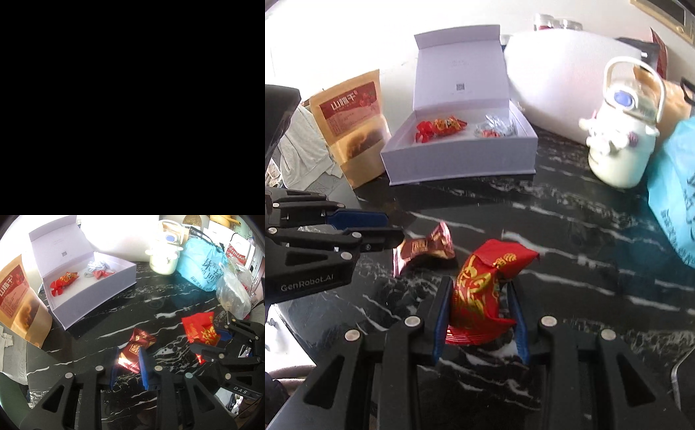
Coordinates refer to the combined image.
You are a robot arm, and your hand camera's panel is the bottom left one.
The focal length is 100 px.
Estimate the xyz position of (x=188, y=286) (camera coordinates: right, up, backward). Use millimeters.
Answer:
(197, 114, -284)

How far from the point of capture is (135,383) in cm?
13.6

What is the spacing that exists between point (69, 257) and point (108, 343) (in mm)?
332

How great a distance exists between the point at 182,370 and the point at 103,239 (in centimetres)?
47.3

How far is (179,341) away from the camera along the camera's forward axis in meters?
0.18

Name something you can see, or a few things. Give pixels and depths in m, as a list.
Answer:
- white box [92, 292]: 0.187 m
- dark table [149, 307]: 0.223 m
- brown candy [135, 347]: 0.155 m

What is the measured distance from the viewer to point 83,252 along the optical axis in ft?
0.95

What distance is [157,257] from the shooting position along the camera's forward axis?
250mm

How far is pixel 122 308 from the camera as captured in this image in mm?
220

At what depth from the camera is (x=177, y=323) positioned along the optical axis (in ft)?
0.66

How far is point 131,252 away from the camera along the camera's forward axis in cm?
33.8

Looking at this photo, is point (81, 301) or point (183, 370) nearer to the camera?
point (183, 370)

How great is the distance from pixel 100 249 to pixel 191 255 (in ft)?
1.12

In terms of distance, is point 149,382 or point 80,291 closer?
point 149,382

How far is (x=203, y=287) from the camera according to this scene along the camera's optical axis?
27.1cm

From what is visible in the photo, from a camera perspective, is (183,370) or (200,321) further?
(183,370)

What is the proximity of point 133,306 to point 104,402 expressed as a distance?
197mm

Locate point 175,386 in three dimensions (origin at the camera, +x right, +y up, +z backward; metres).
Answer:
(0.036, -0.051, -0.061)
